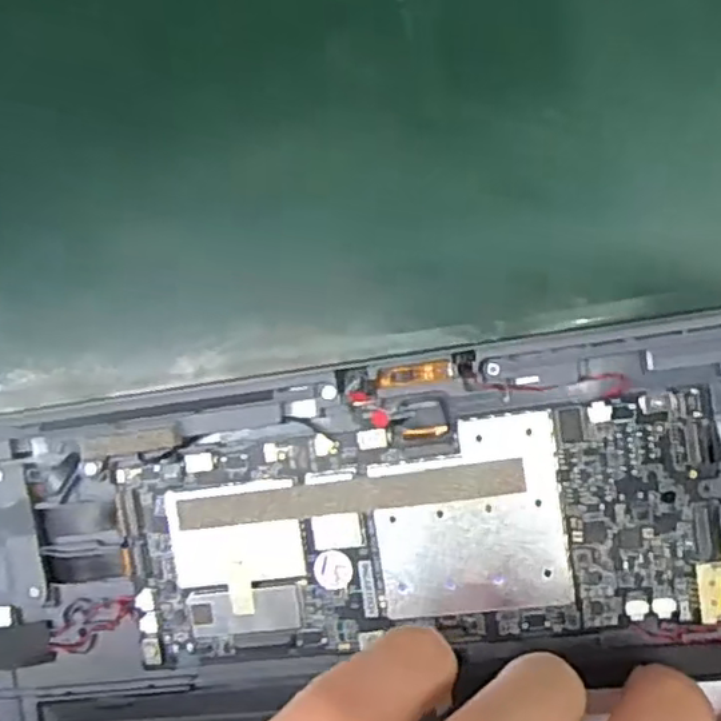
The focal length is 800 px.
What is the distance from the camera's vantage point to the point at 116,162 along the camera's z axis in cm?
36.0

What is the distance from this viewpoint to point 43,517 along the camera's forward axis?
0.191 m

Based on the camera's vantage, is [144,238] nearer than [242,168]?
Yes

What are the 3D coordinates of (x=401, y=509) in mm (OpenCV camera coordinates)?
(9, 31, 160)

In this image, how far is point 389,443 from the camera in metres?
0.163

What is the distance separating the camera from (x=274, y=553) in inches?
6.69

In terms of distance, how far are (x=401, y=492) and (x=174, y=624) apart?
59 mm

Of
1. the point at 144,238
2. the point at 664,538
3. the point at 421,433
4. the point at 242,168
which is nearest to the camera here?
the point at 664,538

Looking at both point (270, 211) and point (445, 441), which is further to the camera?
point (270, 211)

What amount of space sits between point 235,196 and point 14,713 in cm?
28.0

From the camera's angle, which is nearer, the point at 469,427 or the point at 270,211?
the point at 469,427

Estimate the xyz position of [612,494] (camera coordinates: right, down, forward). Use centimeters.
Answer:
(4.9, 2.7, 14.6)

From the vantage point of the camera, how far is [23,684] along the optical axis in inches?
7.66

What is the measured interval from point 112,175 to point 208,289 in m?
0.081

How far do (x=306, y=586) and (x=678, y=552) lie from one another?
0.253 ft

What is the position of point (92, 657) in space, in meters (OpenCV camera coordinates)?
(-0.057, 0.067, 0.186)

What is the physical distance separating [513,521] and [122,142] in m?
0.267

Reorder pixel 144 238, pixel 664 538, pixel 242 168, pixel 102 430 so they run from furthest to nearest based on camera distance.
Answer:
1. pixel 242 168
2. pixel 144 238
3. pixel 102 430
4. pixel 664 538

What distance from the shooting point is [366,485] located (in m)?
0.163

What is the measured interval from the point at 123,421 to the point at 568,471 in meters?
0.095

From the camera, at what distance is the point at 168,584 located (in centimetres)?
18.0

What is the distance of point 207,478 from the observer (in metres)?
0.178

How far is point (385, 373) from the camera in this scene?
161mm
